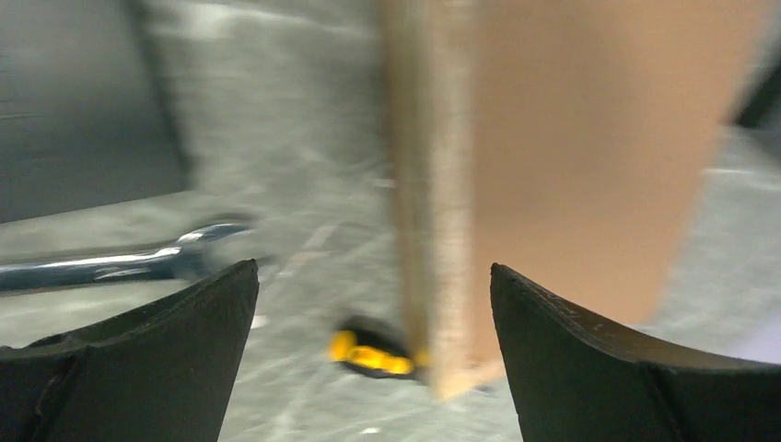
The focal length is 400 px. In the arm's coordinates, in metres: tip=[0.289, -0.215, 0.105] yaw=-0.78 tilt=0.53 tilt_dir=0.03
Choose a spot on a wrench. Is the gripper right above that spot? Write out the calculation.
Wrench: at (174, 260)
Spot straight below the gripper: (318, 178)
Error right in the image ≈ -0.084 m
Error up in the image ≈ -0.037 m
Image right, in the arm's axes = (cos(yaw), sin(yaw)) = (cos(-0.78), sin(-0.78)) = (0.711, -0.703)
Image up, in the arm's axes = (-sin(yaw), cos(yaw)) = (0.703, 0.711)
Move = error right · image right + error up · image up = -0.084 · (0.711, -0.703) + (-0.037) · (0.703, 0.711) = (-0.086, 0.033) m
Goal = tip + move = (0.289, -0.215) + (-0.086, 0.033) = (0.203, -0.182) m
Length of the move = √((-0.086)² + 0.033²) = 0.092 m
Lined up (within 0.02 m)? 0.092 ≥ 0.02, so no
